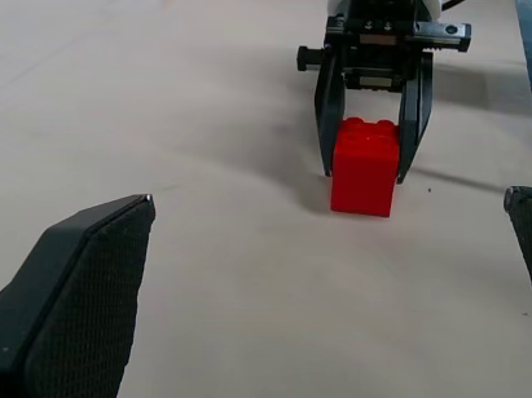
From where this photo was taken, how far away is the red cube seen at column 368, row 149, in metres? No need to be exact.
Somewhere near 0.24 metres.
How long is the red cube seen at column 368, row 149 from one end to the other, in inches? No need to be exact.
Estimated 2 inches.
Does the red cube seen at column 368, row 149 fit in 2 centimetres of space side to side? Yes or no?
No
